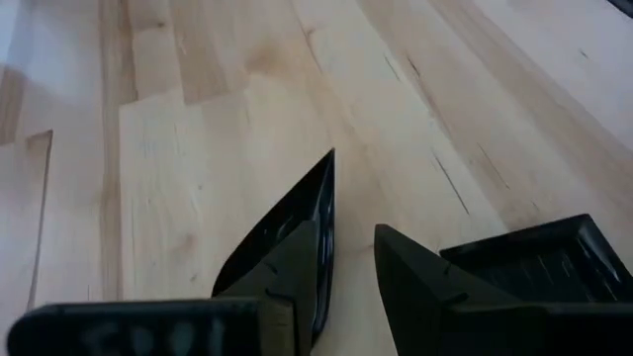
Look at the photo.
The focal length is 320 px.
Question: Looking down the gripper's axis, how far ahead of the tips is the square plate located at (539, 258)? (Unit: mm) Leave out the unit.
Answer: 17

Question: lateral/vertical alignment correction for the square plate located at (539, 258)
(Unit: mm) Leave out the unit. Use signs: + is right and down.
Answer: [+82, +20]

